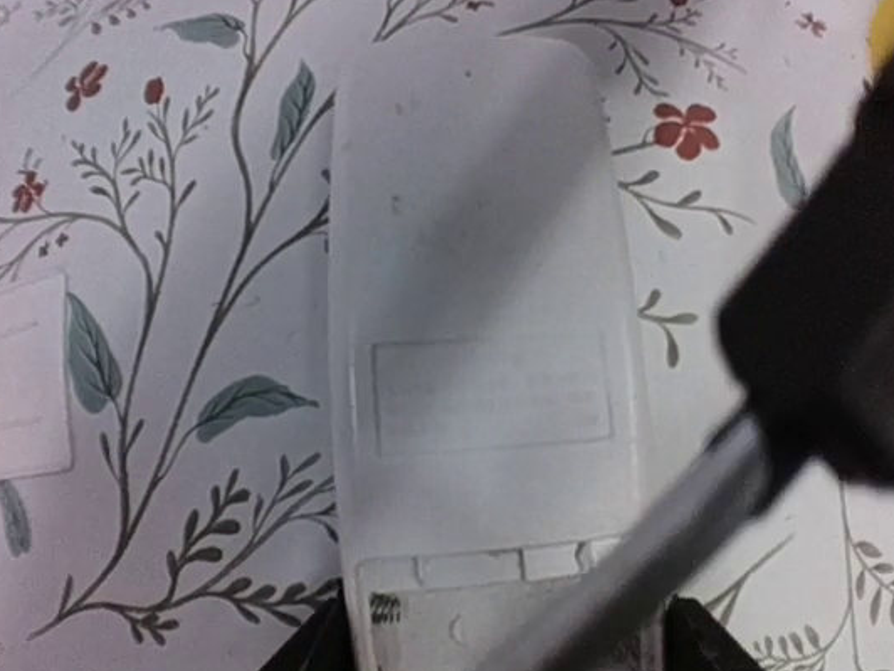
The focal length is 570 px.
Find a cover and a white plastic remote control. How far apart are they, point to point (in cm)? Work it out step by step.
Cover: at (21, 375), depth ≈ 10.4 cm
White plastic remote control: at (474, 278), depth ≈ 9.5 cm
Gap in the image plane ≈ 11.4 cm
Depth gap = 10.4 - 9.5 = 0.9 cm
Total distance = √(gap in the image plane² + depth gap²) = √(11.4² + 0.9²) = 11.4 cm
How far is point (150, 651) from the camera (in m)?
0.094
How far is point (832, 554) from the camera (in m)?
0.107
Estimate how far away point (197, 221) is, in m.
0.116
